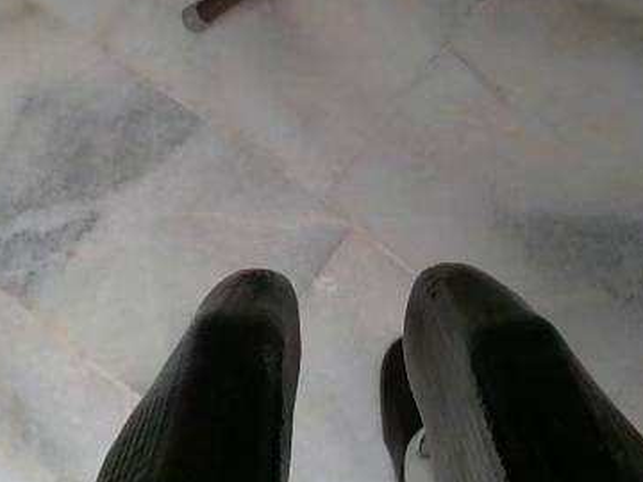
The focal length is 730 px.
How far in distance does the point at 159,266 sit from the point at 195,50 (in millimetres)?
222

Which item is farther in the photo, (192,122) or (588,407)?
(192,122)

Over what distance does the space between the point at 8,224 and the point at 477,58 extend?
490 mm

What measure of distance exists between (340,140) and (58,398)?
366 millimetres

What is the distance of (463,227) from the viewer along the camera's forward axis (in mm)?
684

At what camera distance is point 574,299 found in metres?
0.669

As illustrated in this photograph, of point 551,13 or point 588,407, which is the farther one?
point 551,13

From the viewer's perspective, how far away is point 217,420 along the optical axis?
6.5 cm

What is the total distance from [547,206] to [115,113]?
1.414 ft

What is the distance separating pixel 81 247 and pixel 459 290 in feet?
2.181

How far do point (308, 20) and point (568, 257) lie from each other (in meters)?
0.342

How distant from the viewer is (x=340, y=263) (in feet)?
2.244

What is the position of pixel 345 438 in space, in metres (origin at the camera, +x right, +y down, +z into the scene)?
(0.021, 0.179, 0.657)

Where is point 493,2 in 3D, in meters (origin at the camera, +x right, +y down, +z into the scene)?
(0.169, -0.234, 0.716)

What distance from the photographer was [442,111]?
702 mm

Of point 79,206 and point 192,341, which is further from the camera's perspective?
point 79,206

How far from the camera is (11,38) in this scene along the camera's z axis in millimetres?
746

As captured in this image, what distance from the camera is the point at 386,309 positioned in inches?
26.58

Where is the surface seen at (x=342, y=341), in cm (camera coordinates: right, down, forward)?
(1.8, 9.4, 67.2)

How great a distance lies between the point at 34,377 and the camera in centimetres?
68.5

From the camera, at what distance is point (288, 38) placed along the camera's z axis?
2.372 feet
